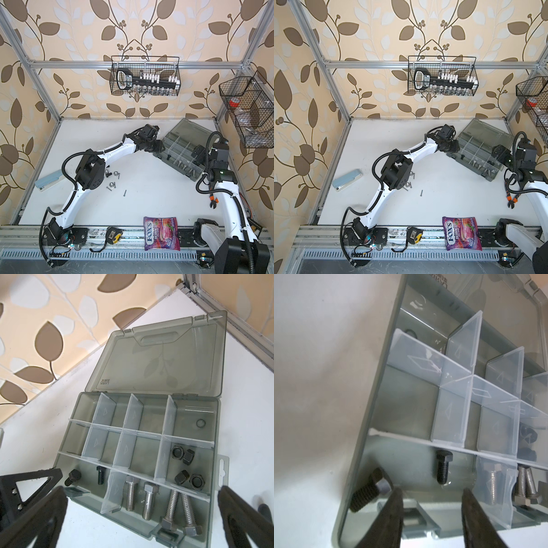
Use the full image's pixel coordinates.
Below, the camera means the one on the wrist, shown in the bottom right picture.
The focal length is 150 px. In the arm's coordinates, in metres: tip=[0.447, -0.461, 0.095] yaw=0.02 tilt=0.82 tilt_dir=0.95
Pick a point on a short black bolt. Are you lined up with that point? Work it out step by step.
Short black bolt: pixel (366, 492)
Going straight down, the gripper lands at: (395, 476)
Error right in the picture ≈ -0.028 m
Error up in the picture ≈ -0.005 m
Picture right, in the arm's axes = (cos(yaw), sin(yaw)) = (cos(0.02), sin(0.02)) = (1.000, 0.020)
Picture up, in the arm's axes = (-sin(yaw), cos(yaw)) = (-0.020, 1.000)
Move = error right · picture right + error up · picture up = -0.028 · (1.000, 0.020) + (-0.005) · (-0.020, 1.000) = (-0.028, -0.006) m
Goal = tip + move = (0.447, -0.461) + (-0.028, -0.006) = (0.419, -0.467) m
Distance to move = √((-0.028)² + (-0.006)²) = 0.029 m
Lined up (within 0.02 m)? 0.029 ≥ 0.02, so no
